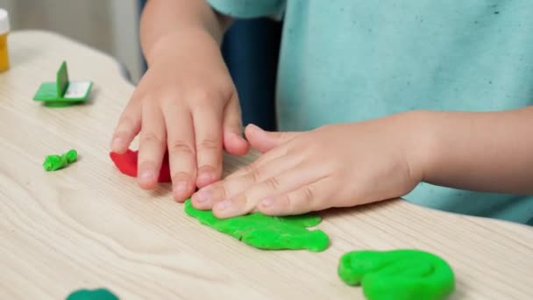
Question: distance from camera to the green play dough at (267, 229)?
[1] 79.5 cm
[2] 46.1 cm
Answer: 2

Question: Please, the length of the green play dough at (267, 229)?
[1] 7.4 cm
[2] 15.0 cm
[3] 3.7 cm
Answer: 1

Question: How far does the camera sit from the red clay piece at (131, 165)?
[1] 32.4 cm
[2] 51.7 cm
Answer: 2

